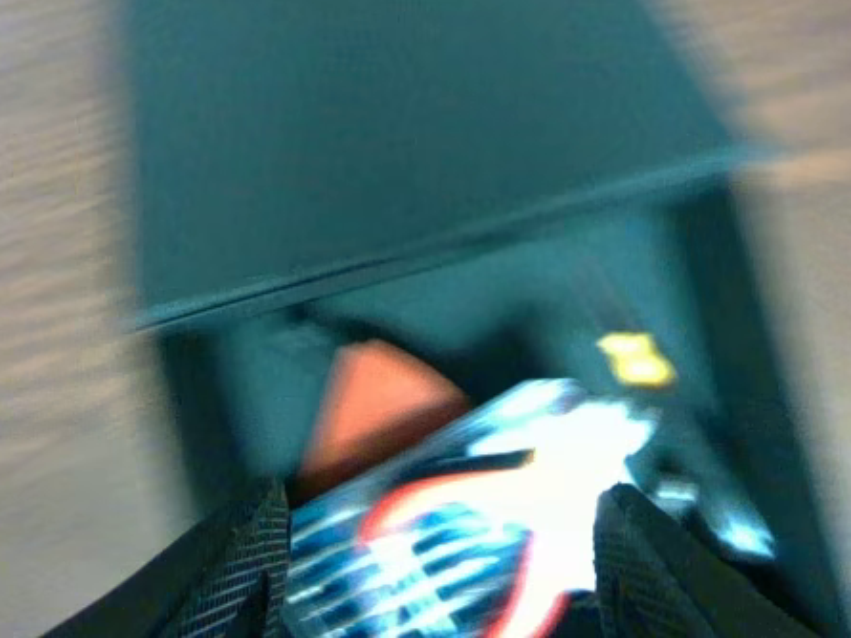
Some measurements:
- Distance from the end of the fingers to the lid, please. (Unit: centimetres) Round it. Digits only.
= 15
